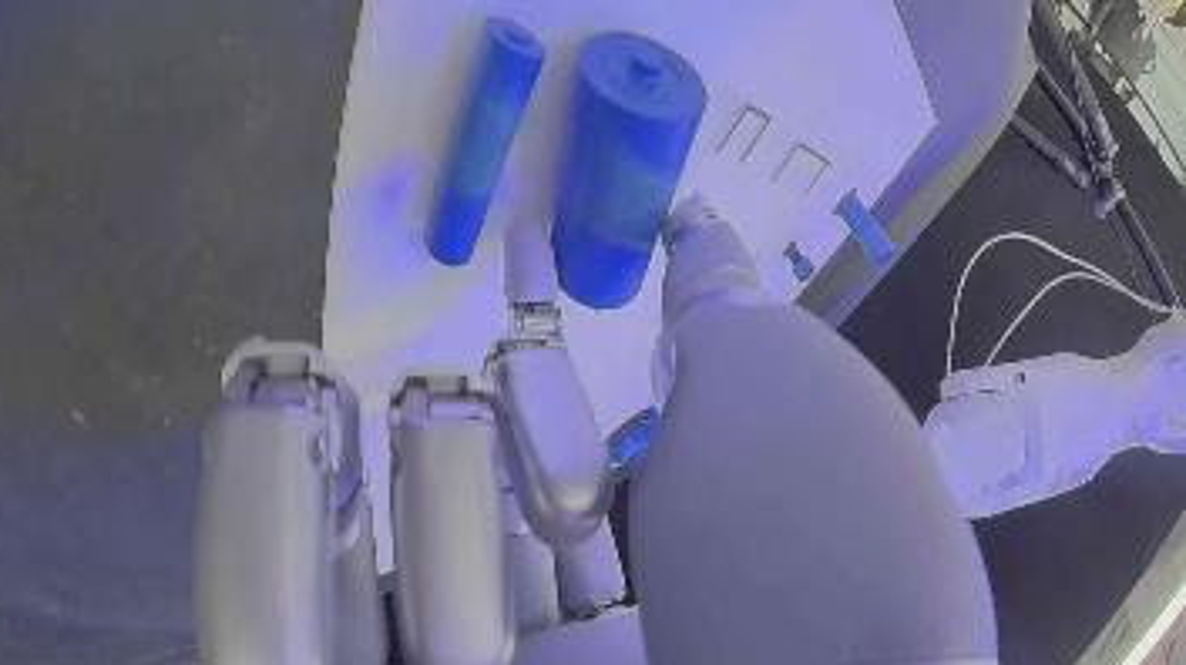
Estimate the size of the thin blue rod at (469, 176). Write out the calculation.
Real size ~ 4.9 cm
Edge pixels: (442, 259), (519, 29)
Apparent size = sqrt((519 - 442)**2 + (259 - 29)**2) = 243 px
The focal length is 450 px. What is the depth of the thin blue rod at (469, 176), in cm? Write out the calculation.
Distance = focal length * real size / apparent size = 450 * 4.9 / 243 = 9.1 cm
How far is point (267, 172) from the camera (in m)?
0.08
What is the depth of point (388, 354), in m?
0.14
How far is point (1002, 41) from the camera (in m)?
0.28
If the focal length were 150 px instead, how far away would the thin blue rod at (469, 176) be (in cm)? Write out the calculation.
Distance = focal length * real size / apparent size = 150 * 4.9 / 243 = 3.0 cm
